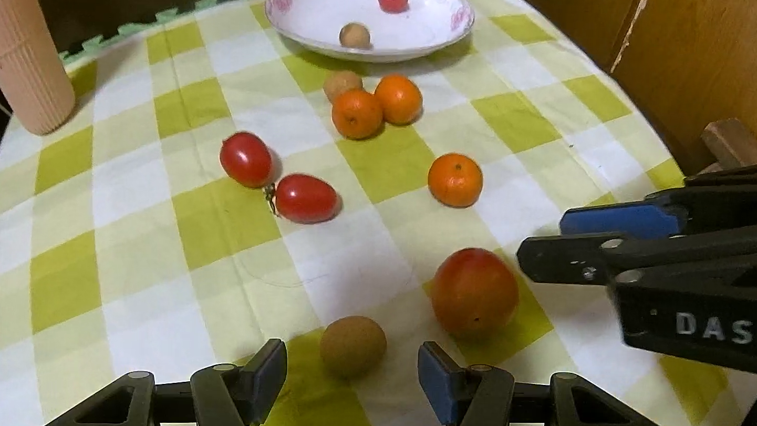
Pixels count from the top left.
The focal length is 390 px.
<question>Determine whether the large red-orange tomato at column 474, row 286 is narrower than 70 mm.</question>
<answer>Yep</answer>
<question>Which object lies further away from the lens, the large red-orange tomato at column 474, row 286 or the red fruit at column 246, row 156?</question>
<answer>The red fruit</answer>
